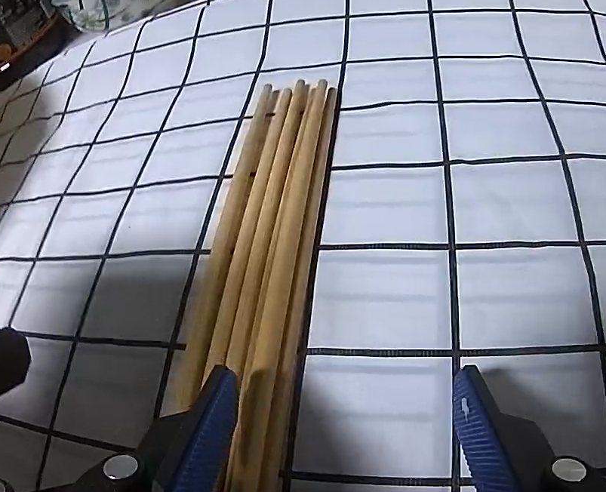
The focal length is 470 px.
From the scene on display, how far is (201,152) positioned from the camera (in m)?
0.212

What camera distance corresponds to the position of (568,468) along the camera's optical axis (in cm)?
6.7

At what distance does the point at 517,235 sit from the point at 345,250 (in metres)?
0.060

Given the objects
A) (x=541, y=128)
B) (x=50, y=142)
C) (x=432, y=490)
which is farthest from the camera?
(x=50, y=142)

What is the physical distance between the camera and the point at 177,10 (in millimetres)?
285

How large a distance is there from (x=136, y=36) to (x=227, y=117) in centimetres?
12.7

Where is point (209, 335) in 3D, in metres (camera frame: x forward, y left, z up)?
(0.152, 0.032, -0.030)

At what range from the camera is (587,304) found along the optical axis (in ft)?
0.416

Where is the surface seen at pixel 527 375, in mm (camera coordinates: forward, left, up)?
(121, -65, -38)

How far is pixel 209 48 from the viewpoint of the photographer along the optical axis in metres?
0.260

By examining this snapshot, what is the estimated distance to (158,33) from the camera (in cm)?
27.7

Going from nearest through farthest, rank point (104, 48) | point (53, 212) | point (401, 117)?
point (401, 117)
point (53, 212)
point (104, 48)

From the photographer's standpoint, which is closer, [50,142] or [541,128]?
[541,128]

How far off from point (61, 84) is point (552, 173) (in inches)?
12.47

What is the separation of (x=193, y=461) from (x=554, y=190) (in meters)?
0.149

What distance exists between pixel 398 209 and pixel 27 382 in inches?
6.44

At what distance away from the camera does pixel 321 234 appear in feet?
0.548

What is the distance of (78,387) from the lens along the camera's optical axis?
15.4 centimetres

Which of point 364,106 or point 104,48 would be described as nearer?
point 364,106

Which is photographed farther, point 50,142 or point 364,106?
point 50,142

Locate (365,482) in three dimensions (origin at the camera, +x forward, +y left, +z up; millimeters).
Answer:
(115, -16, -65)

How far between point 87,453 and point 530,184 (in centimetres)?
18.8

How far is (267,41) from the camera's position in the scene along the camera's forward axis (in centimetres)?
25.1
